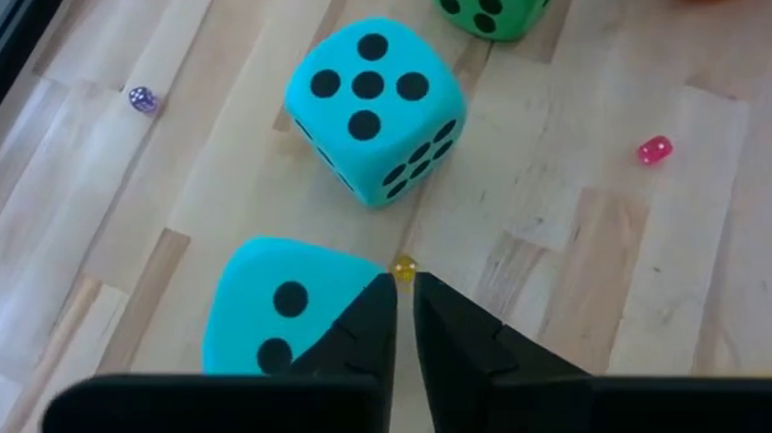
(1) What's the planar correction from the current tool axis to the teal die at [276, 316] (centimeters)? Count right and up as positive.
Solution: (-5.4, -5.6)
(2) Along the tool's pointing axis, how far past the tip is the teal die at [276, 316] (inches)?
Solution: 2.7
